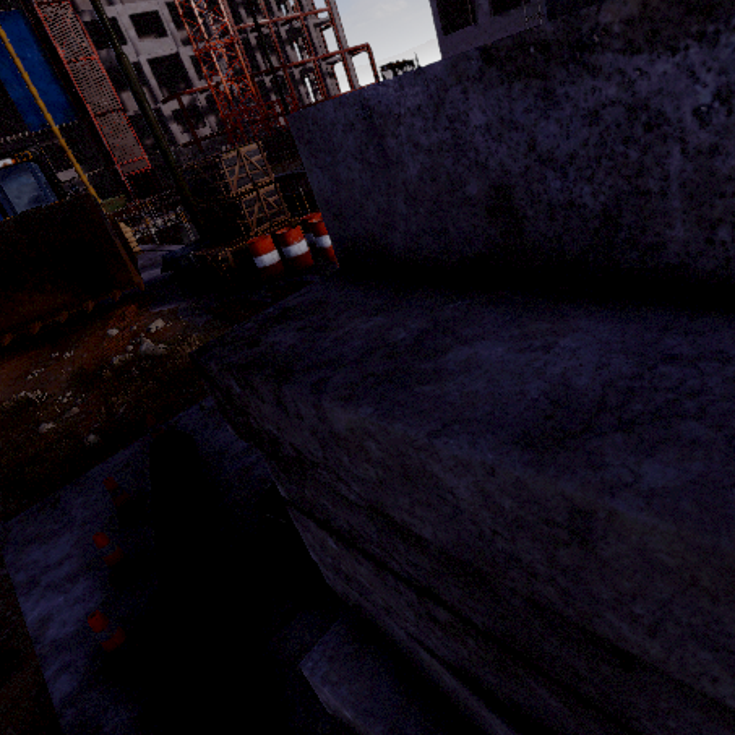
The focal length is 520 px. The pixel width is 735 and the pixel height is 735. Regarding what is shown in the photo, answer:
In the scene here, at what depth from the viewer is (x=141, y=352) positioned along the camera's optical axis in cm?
960

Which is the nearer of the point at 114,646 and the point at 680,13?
the point at 680,13

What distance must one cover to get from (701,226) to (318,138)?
42.4 inches

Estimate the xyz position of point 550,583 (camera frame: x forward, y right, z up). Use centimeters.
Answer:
(79, 28, -33)

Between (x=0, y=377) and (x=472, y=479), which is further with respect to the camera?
(x=0, y=377)

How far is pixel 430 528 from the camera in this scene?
99 cm

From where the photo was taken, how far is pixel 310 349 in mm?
1287

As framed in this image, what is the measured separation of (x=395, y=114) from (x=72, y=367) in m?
11.0

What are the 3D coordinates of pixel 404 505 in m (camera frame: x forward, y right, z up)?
(1.02, 0.08, -0.27)

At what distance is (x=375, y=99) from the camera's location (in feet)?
4.22

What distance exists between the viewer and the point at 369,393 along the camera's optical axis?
39.7 inches

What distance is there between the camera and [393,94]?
123cm

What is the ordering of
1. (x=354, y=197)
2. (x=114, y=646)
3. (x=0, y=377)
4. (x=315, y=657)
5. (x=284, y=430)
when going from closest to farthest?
(x=284, y=430), (x=354, y=197), (x=315, y=657), (x=114, y=646), (x=0, y=377)

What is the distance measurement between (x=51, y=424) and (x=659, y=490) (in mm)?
9152

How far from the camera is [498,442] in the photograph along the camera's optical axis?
76 centimetres

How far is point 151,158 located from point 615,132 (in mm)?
57235

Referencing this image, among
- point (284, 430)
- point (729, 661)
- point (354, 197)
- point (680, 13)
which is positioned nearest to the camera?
point (729, 661)

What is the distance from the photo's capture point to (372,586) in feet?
5.14

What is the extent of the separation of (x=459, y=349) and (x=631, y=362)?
330mm

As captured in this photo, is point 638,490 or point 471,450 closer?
point 638,490

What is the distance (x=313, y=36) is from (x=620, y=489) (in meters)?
69.5

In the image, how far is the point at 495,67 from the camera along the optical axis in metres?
1.00

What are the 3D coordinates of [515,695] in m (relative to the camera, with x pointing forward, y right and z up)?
(1.20, 0.35, -0.77)
